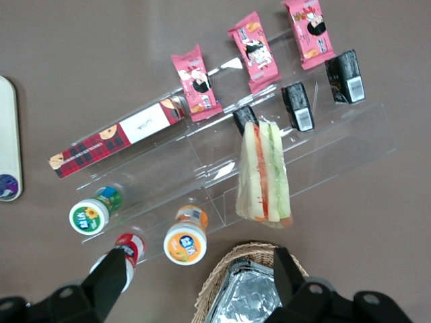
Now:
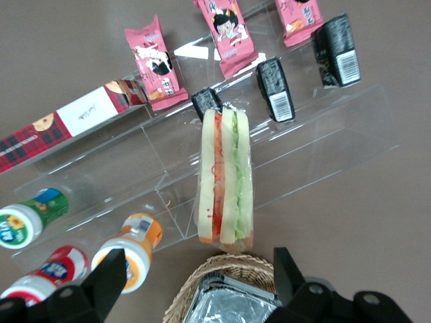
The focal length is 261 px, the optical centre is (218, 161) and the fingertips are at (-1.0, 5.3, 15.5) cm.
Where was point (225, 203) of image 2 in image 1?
[269, 193]
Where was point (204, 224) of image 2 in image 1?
[257, 207]
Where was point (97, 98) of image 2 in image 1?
[154, 112]
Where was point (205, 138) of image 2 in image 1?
[249, 145]
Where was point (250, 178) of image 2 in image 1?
[285, 175]
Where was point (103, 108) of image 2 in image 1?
[158, 120]
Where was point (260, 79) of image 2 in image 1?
[287, 98]
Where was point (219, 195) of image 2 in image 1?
[265, 187]
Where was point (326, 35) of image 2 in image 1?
[338, 64]
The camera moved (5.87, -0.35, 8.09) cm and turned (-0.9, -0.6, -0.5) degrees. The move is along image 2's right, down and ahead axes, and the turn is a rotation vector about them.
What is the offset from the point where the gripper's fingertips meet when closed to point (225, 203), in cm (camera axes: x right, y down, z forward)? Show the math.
Same point in image 1: (269, 193)
Lens distortion: small
Corrected for the turn = (269, 193) rotated by (0.9, 0.6, 0.5) degrees = (271, 189)
Disparity in x = 271 − 225 = 46 px
Pixels from centre = 271 − 218 = 53 px
Depth = (focal length × move right − pixels from centre × move ahead) ÷ disparity = (261 × 5.87 − 53 × 8.09) ÷ 46 = (1532.07 − 428.77) ÷ 46 = 1103.3 ÷ 46 = 24.0 cm
Right of the camera = (x − centre x) × depth ÷ focal length = (225 − 218) × 24.0 ÷ 261 = 0.6 cm
Down from the camera = (y − centre y) × depth ÷ focal length = (203 − 161) × 24.0 ÷ 261 = 3.9 cm
Offset = (right, down, depth) − fingertips = (0.6, 3.9, 24.0) − (-1.0, 5.3, 15.5) = (1.6, -1.4, 8.5) cm
Would the fingertips close on that exact spot? no
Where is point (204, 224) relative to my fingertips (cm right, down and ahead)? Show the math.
Same point in image 1: (257, 207)
Lens distortion: small
Corrected for the turn = (257, 207) rotated by (0.9, 0.6, 0.5) degrees = (259, 203)
Disparity in x = 259 − 204 = 55 px
Pixels from centre = 259 − 218 = 41 px
Depth = (focal length × move right − pixels from centre × move ahead) ÷ disparity = (261 × 5.87 − 41 × 8.09) ÷ 55 = (1532.07 − 331.69) ÷ 55 = 1200.38 ÷ 55 = 21.8 cm
Right of the camera = (x − centre x) × depth ÷ focal length = (204 − 218) × 21.8 ÷ 261 = -1.2 cm
Down from the camera = (y − centre y) × depth ÷ focal length = (224 − 161) × 21.8 ÷ 261 = 5.3 cm
Offset = (right, down, depth) − fingertips = (-1.2, 5.3, 21.8) − (-1.0, 5.3, 15.5) = (-0.2, 0.0, 6.3) cm
Would the fingertips close on that exact spot? no
